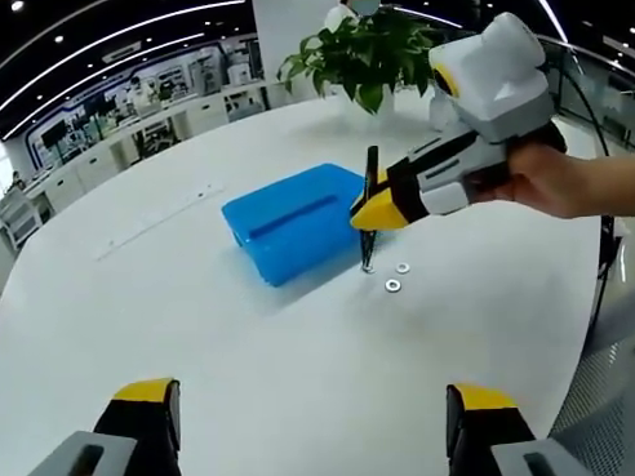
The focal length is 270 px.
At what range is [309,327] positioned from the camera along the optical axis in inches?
9.32

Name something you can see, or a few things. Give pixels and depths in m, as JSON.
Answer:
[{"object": "washers", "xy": [393, 285], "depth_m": 0.261}, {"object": "potted plant", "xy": [372, 48], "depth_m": 0.458}]

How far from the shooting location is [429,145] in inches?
7.95

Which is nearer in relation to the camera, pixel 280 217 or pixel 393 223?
pixel 393 223

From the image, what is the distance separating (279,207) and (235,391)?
0.782 ft

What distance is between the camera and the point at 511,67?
0.333 ft

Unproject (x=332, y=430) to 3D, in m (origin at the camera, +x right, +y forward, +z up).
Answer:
(0.011, 0.161, -0.138)

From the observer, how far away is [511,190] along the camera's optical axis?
0.182 m

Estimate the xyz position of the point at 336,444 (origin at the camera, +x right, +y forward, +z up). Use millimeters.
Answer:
(14, 152, -145)

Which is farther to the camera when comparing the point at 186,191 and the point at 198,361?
the point at 186,191

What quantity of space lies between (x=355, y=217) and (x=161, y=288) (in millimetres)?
252

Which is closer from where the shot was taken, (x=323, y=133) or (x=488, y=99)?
(x=488, y=99)

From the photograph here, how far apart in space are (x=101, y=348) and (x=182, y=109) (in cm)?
240.4

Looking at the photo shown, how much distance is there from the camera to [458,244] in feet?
0.963

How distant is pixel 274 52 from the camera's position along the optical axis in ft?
8.029

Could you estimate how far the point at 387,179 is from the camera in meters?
0.209

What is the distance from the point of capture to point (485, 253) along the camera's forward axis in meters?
0.276

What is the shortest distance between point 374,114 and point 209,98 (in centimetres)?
208.6
